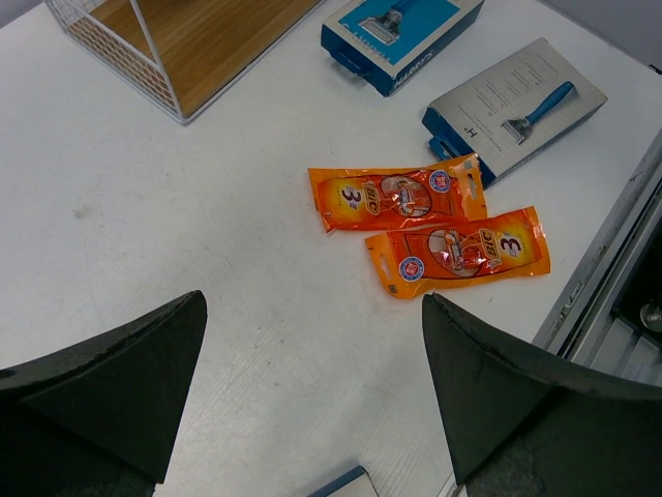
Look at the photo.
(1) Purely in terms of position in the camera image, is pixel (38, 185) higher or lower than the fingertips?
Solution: higher
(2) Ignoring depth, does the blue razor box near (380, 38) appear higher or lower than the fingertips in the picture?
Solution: higher
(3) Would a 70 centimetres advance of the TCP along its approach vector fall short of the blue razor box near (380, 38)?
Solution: no
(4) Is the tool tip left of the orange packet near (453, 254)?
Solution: yes
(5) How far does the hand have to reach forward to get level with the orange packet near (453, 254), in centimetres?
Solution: 18.0 centimetres
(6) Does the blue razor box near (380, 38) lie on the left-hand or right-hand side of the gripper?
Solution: right
